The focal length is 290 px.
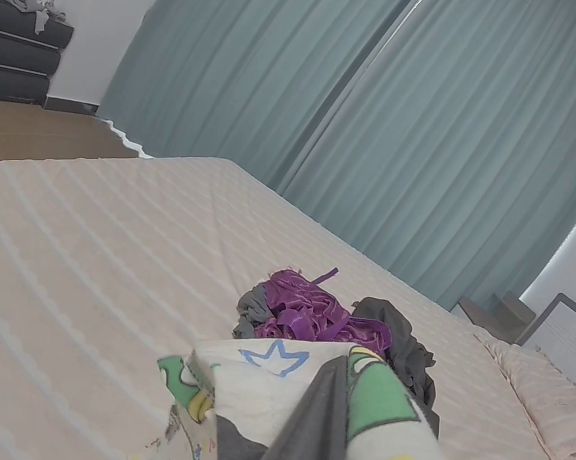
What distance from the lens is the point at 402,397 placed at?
6.7 cm

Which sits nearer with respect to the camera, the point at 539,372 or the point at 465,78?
the point at 539,372

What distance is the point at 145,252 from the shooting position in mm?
551

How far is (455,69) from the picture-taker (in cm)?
133.4

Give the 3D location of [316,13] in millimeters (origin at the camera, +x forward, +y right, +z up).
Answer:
(1481, 122, 1309)

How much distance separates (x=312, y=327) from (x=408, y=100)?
1.463 m

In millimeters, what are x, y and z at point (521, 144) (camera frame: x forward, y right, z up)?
(1315, 1367, 507)

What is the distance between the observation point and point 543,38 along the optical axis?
43.59 inches

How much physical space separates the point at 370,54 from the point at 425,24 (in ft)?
1.289

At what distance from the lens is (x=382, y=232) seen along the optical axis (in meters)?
1.671

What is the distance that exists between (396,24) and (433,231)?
49.83 inches

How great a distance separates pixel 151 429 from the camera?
29.1 centimetres

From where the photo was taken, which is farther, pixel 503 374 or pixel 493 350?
pixel 493 350

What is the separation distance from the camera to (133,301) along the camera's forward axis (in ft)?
1.440

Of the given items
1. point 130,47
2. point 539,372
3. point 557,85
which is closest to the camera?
point 539,372

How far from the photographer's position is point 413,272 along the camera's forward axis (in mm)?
1675

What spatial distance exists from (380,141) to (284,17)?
99.5 centimetres

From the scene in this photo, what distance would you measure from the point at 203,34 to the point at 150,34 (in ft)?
1.454

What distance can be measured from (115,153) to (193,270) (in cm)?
161.7

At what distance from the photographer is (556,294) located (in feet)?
3.989

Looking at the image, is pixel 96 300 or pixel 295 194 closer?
pixel 96 300

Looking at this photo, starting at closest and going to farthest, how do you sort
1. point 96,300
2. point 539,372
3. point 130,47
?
point 96,300 → point 539,372 → point 130,47

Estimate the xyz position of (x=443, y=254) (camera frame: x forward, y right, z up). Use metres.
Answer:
(1.600, 0.943, -0.162)
